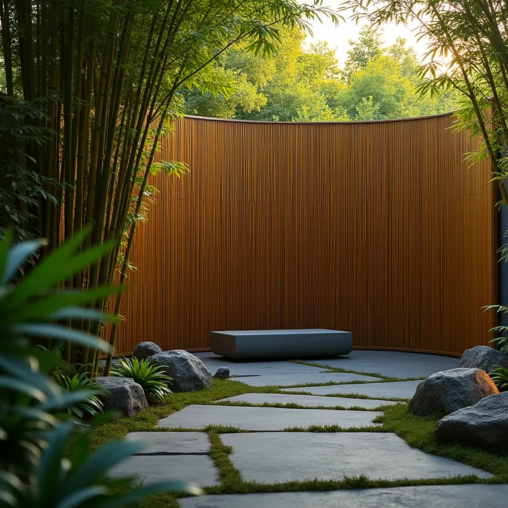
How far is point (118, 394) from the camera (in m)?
4.24
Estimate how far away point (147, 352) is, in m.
6.11
